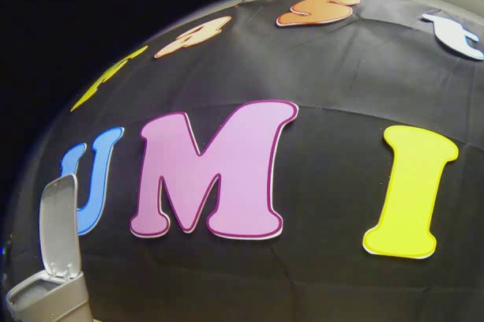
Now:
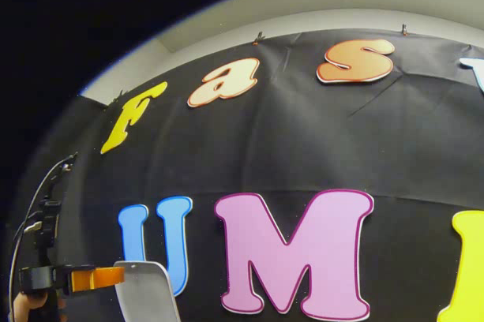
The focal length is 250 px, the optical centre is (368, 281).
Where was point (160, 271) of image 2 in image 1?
[73, 184]
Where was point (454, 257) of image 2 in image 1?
[384, 171]
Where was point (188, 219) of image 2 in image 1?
[116, 147]
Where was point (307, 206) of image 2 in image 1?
[228, 117]
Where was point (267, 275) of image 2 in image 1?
[175, 190]
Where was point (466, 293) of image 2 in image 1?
[397, 212]
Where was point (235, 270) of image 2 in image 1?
[146, 188]
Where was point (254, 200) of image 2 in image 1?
[179, 117]
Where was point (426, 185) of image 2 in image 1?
[359, 100]
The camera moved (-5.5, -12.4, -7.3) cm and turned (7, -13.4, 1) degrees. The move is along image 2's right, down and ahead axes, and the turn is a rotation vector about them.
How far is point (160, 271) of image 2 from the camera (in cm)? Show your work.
Same point in image 1: (73, 184)
Lens distortion: too large to triangulate
Estimated depth ≈ 29.9 cm
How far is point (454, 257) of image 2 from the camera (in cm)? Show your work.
Same point in image 1: (384, 171)
Lens distortion: too large to triangulate
Estimated depth ≈ 51.1 cm
